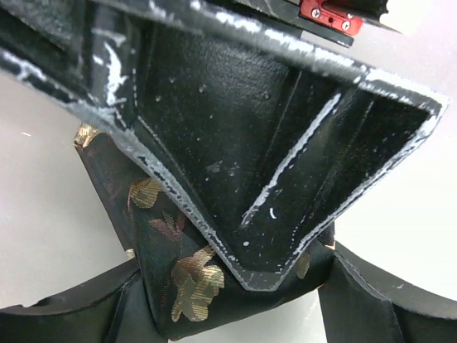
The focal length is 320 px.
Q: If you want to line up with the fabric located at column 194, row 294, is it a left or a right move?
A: Left.
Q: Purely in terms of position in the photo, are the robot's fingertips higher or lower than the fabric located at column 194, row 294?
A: Higher.
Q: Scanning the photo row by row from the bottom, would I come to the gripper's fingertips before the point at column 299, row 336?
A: No.
